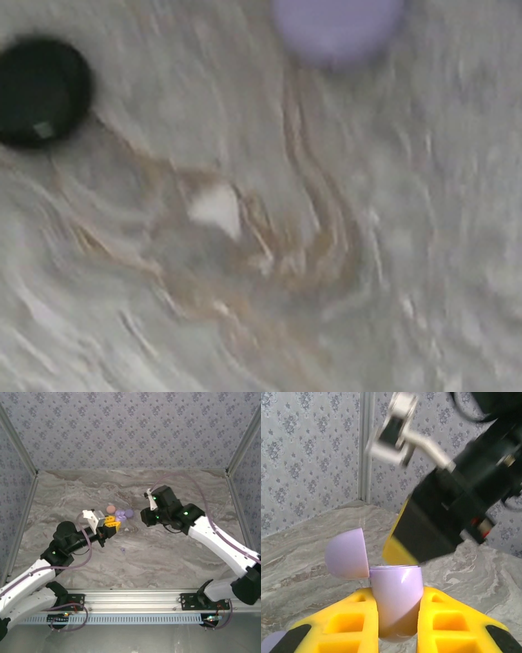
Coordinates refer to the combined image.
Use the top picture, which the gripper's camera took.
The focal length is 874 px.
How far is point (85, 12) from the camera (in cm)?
36.9
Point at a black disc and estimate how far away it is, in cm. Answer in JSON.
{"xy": [36, 88], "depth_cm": 34.4}
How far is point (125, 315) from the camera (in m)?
0.331
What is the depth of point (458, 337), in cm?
29.8
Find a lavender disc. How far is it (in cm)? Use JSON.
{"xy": [338, 5], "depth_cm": 31.9}
